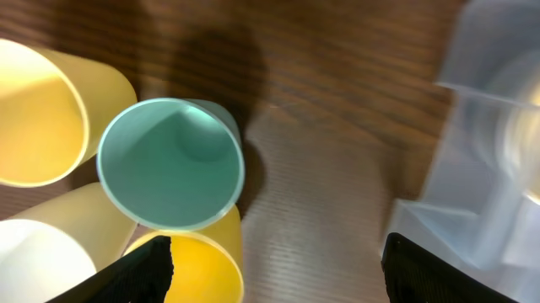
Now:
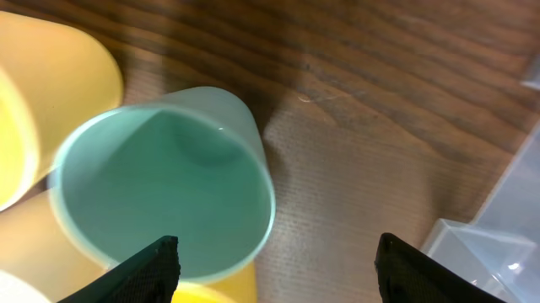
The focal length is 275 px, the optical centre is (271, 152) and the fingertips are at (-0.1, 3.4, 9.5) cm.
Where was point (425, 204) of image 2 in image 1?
[381, 187]
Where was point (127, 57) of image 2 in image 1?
[141, 84]
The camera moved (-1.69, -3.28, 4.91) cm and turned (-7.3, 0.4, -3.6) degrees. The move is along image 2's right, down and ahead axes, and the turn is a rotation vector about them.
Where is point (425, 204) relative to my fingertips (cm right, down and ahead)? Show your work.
Match in image 1: (381, 187)
Lens distortion: small
Corrected for the turn = (381, 187) rotated by (7.3, -0.4, 3.6) degrees = (376, 158)
Disparity in x = 376 - 425 = -49 px
Pixels from centre = 376 - 271 = 105 px
Depth = (focal length · move right - pixels from centre · move ahead) / disparity = (275 · (-1.69) - 105 · 4.91) / (-49) = (-464.75 - 515.55) / (-49) = -980.3 / (-49) = 20.0 cm
Right of the camera ≈ 11.3 cm
Down from the camera ≈ 3.9 cm
Offset = (right, down, depth) - fingertips = (11.3, 3.9, 20.0) - (-0.1, 3.4, 9.5) = (11.4, 0.5, 10.5) cm
If I closed now, would that point be between the fingertips? no
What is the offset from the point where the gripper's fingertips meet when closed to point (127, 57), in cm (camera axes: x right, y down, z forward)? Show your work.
Match in image 1: (141, 84)
Lens distortion: small
Corrected for the turn = (141, 84) rotated by (7.3, -0.4, 3.6) degrees = (139, 36)
Disparity in y = 36 - 57 = -21 px
Pixels from centre = 36 - 152 = -116 px
Depth = (focal length · move down - pixels from centre · move ahead) / disparity = (275 · (-3.28) - (-116) · 4.91) / (-21) = (-902 - (-569.56)) / (-21) = -332.44 / (-21) = 15.8 cm
Right of the camera = (x - centre x) · depth / focal length = (127 - 271) · 15.8 / 275 = -8.3 cm
Down from the camera = (y - centre y) · depth / focal length = (57 - 152) · 15.8 / 275 = -5.5 cm
Offset = (right, down, depth) - fingertips = (-8.3, -5.5, 15.8) - (-0.1, 3.4, 9.5) = (-8.2, -8.9, 6.3) cm
If I closed now, would that point be between the fingertips? no
